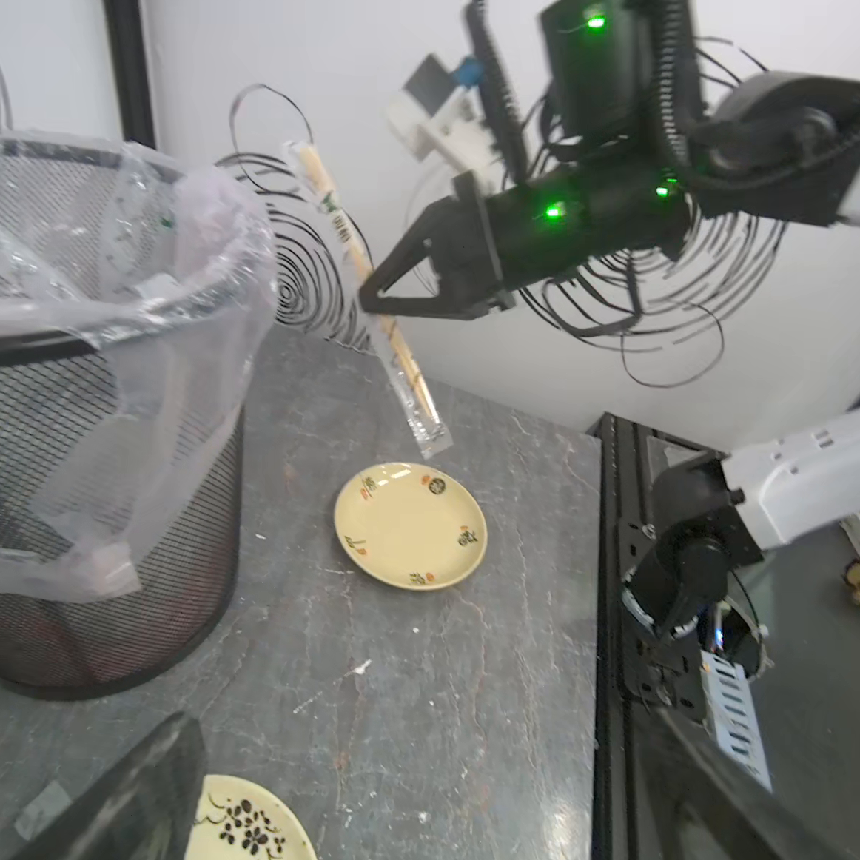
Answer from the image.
The estimated width of the small pale plate @ (412,531) is 0.151 m.
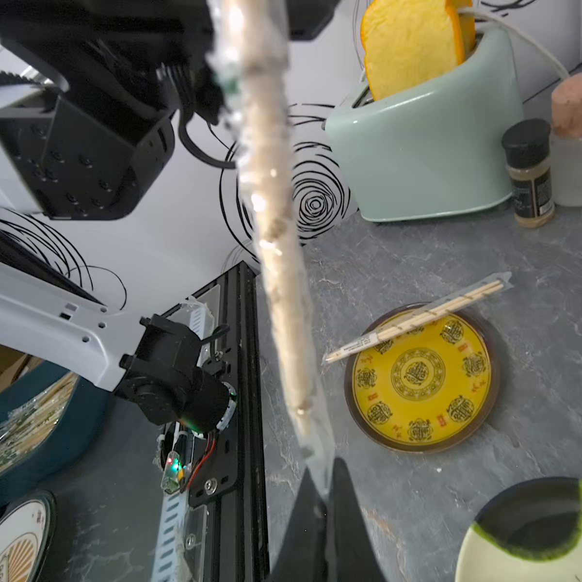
The estimated width of the yellow plate is 0.141 m.
